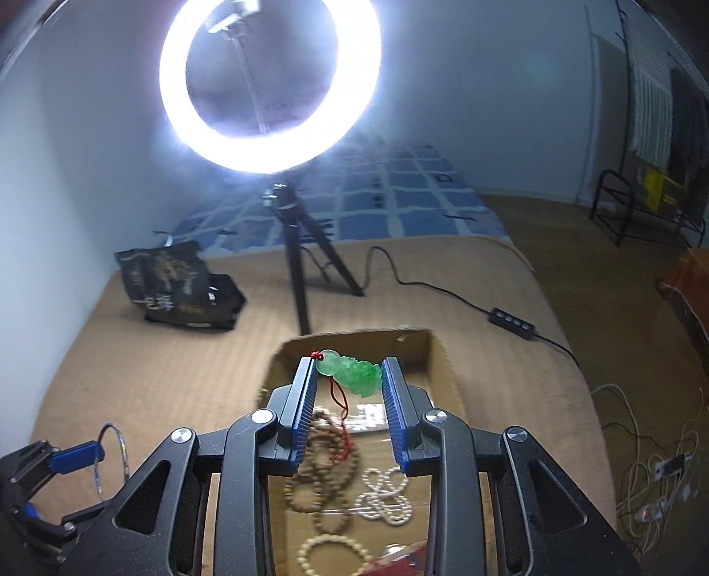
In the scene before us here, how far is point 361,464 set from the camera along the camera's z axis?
0.224m

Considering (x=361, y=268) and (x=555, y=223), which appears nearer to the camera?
(x=361, y=268)

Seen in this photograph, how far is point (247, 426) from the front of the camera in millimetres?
72

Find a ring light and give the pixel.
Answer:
(270, 84)

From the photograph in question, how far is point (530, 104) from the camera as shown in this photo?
100.4cm

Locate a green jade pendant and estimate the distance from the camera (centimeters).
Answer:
(352,371), 11.7 centimeters

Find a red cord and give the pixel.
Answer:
(341, 426)

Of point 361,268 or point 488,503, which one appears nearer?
point 488,503

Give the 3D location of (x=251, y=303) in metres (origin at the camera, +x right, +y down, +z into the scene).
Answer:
(-0.161, 0.014, 0.428)

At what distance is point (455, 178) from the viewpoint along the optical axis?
2.692 ft

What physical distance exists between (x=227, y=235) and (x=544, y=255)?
1208 millimetres

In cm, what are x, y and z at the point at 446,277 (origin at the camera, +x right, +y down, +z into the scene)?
(15.7, -2.8, 42.2)

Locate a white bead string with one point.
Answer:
(386, 492)

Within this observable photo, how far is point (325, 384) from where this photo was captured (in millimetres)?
296

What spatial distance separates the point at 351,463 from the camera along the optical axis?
222 mm

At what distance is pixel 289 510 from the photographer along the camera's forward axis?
191 millimetres

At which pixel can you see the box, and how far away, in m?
(439, 372), 0.252 m

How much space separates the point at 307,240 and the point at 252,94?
380 millimetres

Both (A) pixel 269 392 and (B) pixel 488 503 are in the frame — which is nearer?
(B) pixel 488 503

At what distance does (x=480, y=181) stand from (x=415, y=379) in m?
1.534

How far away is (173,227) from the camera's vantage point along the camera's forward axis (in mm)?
802

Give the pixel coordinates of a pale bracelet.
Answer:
(333,554)

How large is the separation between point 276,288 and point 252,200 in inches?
20.24
